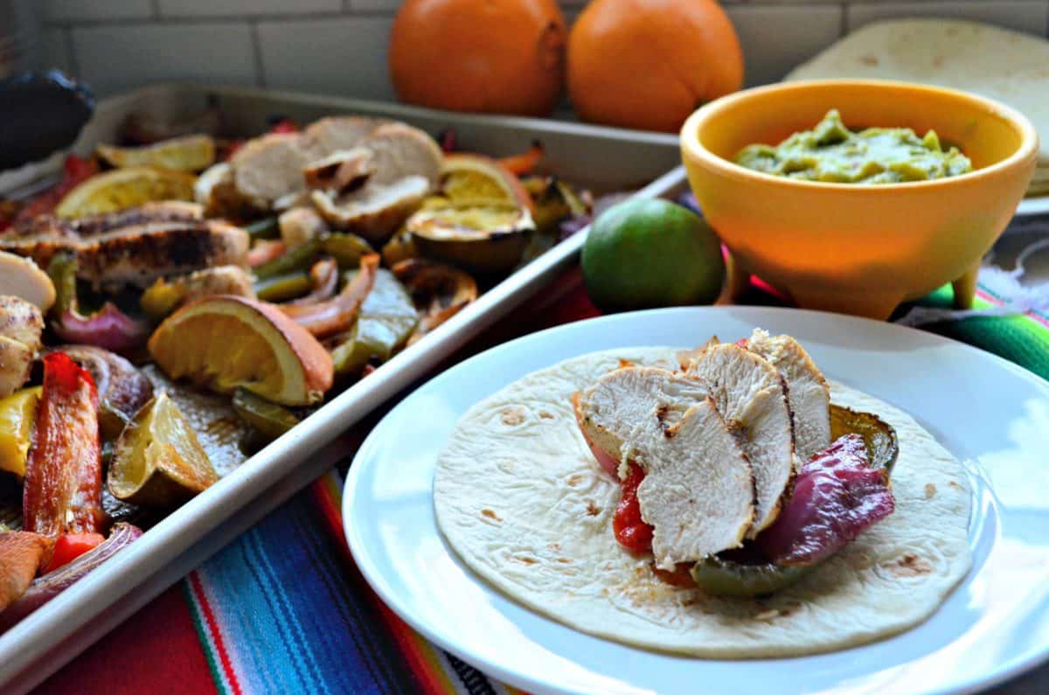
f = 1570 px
* **d(the roasted vegetable at (x=64, y=454), the grilled chicken slice at (x=673, y=460)):** 20.8 cm
* **the flour tortilla at (x=614, y=595) end-to-end length:** 16.3 cm
* **camera range to the yellow ceramic bowl at (x=857, y=218):** 57.2 cm
* **larger by longest dimension, the grilled chicken slice at (x=673, y=460) vs the yellow ceramic bowl at (x=857, y=218):** the yellow ceramic bowl
* **the orange at (x=243, y=350) end-to-end length:** 6.9 cm
